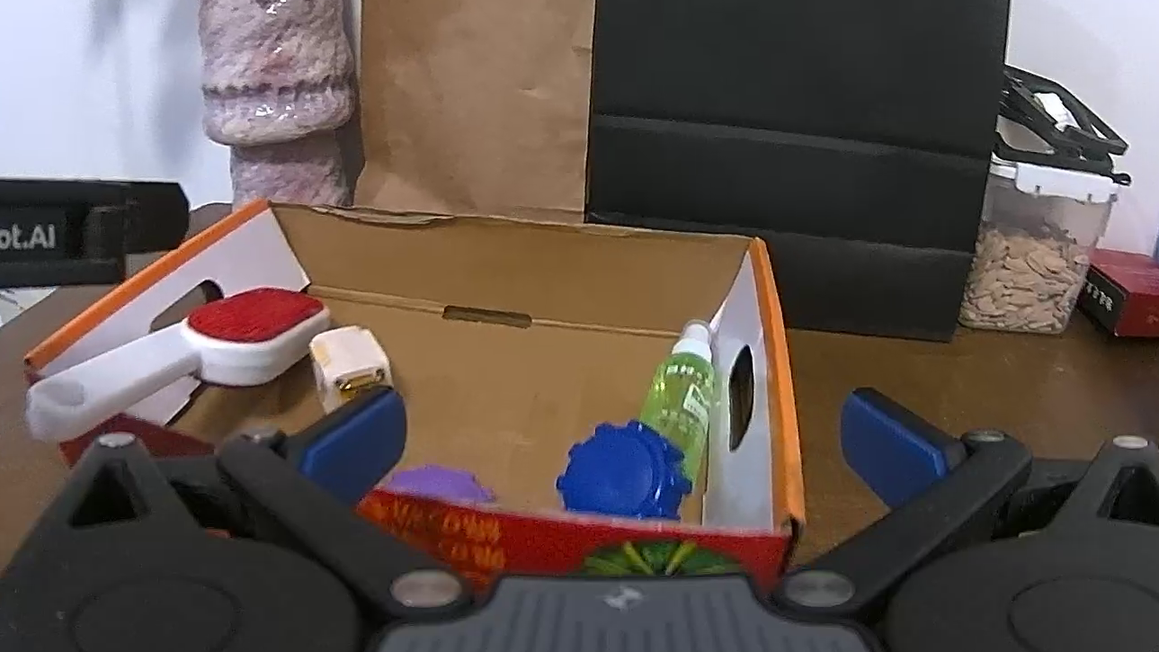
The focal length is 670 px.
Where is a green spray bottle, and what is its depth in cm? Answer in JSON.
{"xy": [683, 396], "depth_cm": 31.4}
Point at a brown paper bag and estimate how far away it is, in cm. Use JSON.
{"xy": [481, 62], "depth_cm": 46.3}
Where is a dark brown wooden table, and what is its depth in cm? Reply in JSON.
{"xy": [940, 396], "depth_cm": 36.2}
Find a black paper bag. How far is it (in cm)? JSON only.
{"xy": [805, 71], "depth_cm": 38.7}
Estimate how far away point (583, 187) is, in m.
0.47
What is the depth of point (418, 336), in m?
0.40
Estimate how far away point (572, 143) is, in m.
0.47
